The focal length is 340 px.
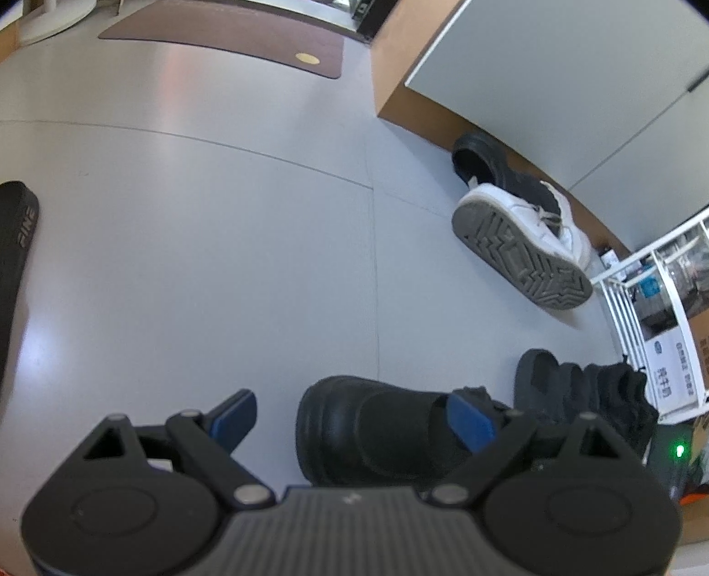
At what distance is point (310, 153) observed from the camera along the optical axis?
46.5 centimetres

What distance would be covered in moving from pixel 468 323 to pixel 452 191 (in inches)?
10.40

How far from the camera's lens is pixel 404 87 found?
0.536 m

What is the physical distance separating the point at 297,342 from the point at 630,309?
3.392ft

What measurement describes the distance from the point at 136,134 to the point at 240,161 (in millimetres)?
159

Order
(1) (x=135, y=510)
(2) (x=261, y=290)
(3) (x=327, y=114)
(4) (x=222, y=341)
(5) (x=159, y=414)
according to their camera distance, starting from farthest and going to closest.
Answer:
(3) (x=327, y=114), (2) (x=261, y=290), (4) (x=222, y=341), (5) (x=159, y=414), (1) (x=135, y=510)

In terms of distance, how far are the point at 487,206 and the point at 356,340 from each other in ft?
0.935

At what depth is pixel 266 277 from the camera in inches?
13.54

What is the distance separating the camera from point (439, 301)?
17.27 inches

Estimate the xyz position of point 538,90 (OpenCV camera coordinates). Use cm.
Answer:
(34.4, -38.0, 48.7)

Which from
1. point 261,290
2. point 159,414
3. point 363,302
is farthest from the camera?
point 363,302

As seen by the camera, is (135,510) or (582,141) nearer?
(135,510)

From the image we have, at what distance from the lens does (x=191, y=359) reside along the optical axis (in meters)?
0.273

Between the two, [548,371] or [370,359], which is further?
[548,371]

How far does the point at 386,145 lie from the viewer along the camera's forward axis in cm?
56.1

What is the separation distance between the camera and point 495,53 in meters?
0.441

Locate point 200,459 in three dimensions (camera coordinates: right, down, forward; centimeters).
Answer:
(-3.5, 3.8, 6.4)

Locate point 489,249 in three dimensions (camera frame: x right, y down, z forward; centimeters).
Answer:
(21.5, -6.4, 50.9)

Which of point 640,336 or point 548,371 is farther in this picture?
point 640,336

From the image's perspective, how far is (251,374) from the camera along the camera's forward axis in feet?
0.955

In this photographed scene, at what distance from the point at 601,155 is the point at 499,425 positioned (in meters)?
0.803

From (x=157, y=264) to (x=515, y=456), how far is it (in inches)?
13.17

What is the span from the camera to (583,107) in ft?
1.615
